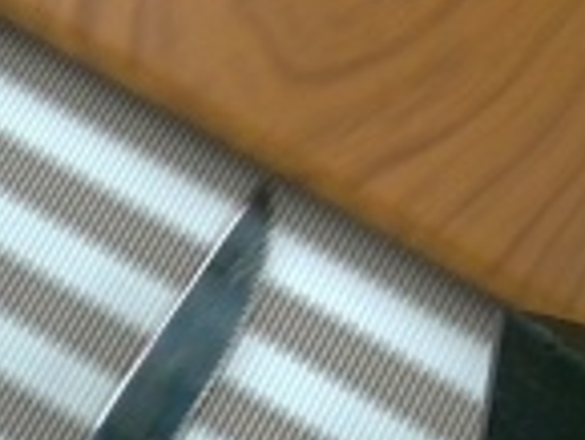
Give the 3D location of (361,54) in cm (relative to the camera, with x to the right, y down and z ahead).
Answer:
(1.4, -3.6, 20.2)

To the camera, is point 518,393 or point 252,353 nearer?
point 518,393

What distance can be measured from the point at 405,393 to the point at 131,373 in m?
0.058

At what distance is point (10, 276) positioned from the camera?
0.182 m

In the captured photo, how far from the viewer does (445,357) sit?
195 mm

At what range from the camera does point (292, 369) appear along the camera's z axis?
18.9cm

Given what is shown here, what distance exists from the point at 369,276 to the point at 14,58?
9.3cm

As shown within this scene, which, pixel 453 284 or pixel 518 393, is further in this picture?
pixel 453 284

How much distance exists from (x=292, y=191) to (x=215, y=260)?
0.024 meters

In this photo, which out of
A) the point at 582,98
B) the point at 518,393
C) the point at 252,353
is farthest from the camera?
the point at 582,98

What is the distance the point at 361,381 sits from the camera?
19.1 centimetres

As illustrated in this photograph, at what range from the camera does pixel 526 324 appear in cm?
9.9

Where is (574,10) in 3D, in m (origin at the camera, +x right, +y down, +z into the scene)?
(0.060, -0.045, 0.214)

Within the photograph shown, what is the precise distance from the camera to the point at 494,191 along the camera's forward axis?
0.655 ft

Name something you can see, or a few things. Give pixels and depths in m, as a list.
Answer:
- knife (131, 437): 0.177 m

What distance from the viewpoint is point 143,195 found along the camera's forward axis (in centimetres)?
19.3

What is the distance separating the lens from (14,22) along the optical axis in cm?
19.0

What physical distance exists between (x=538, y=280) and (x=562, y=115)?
3.7 cm
